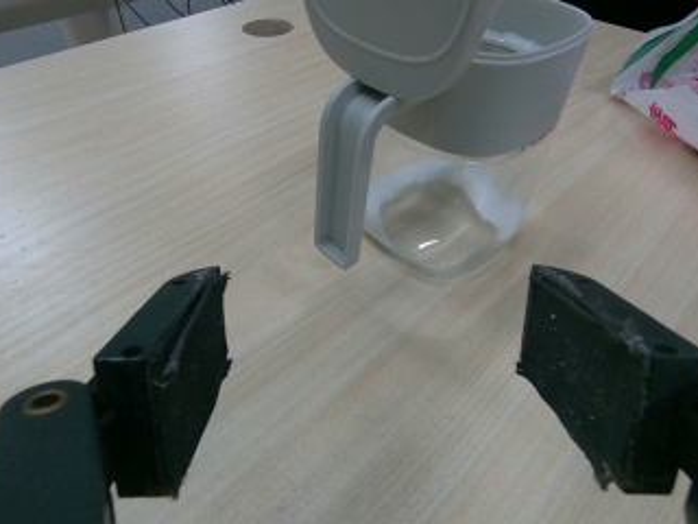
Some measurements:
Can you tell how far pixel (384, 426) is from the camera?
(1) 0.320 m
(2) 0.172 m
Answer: (2)
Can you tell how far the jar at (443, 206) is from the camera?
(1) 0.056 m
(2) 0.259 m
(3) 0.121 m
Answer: (2)
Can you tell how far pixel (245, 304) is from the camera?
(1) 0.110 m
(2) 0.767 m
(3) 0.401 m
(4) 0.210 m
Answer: (4)
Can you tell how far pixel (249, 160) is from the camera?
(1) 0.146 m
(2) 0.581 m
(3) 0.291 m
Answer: (3)
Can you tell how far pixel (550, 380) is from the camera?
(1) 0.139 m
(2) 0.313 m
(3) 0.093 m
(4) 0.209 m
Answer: (3)
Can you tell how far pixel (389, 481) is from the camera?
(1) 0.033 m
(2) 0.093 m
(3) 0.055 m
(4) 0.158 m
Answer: (4)
